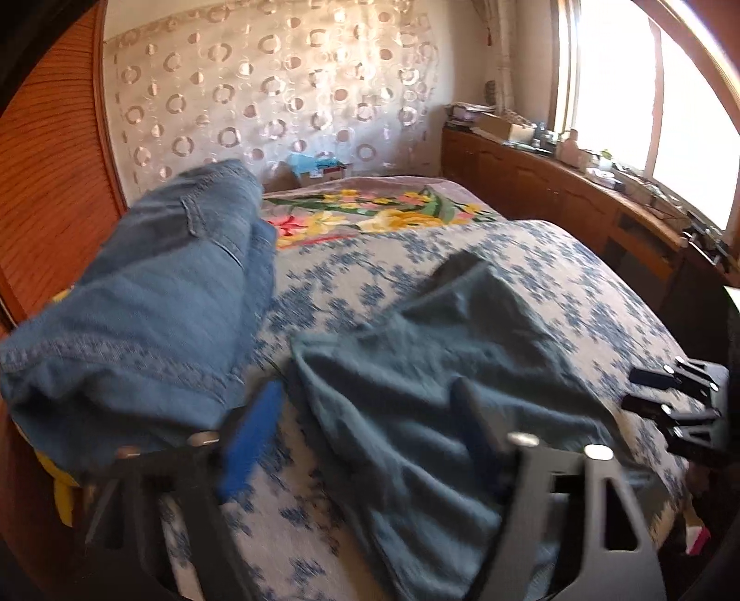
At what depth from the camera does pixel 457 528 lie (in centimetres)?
11.7

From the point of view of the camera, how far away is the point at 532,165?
125.1cm

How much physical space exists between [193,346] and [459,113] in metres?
2.25

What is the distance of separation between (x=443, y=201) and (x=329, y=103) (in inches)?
43.20

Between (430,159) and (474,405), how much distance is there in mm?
2247

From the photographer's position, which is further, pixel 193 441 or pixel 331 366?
pixel 331 366

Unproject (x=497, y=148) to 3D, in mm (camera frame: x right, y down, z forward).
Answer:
(835, -1015, 1431)

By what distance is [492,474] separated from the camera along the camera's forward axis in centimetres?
6.6

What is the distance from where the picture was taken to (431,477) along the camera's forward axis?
0.452 feet

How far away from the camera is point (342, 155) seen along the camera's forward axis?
5.753 ft

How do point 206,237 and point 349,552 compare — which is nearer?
point 349,552

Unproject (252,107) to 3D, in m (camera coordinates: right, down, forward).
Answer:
(-0.684, -1.263, 1.342)

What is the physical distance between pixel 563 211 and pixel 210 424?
64.40 inches

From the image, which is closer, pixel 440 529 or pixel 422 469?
pixel 440 529

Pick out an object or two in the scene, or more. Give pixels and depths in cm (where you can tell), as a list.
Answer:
- long wooden sideboard [555,185]: 115.7 cm
- flowered blanket [392,212]: 103.5 cm
- cardboard box [330,175]

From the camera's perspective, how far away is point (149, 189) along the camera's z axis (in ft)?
4.51

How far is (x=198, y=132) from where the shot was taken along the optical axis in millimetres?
1301

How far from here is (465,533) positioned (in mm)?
114
